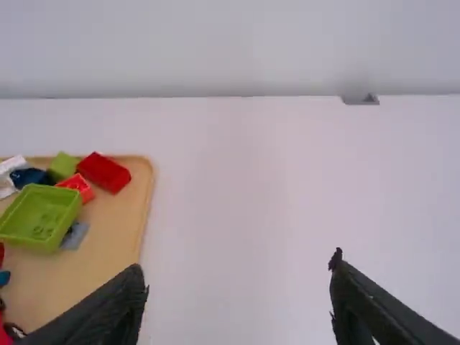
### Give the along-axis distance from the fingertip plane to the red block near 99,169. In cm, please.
Around 25.4 centimetres forward.

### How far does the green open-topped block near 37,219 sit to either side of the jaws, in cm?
21.0 centimetres to the left, roughly.

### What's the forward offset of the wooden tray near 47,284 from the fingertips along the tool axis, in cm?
Looks like 13.3 centimetres.

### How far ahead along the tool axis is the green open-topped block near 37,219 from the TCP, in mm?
I'd say 173 millimetres.

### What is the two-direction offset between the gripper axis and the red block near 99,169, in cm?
To center the red block near 99,169 on the tool axis, the gripper moves 17.5 centimetres to the left and 7.8 centimetres down.

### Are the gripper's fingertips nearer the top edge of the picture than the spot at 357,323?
Yes.

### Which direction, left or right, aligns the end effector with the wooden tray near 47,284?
Should be left.

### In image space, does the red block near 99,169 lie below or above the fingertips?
In the camera image, the red block near 99,169 is above the fingertips.

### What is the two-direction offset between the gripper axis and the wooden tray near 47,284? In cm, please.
You'd move 19.2 centimetres to the left and 15.0 centimetres down.

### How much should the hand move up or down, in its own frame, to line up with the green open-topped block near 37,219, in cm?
Go 9.9 centimetres down.

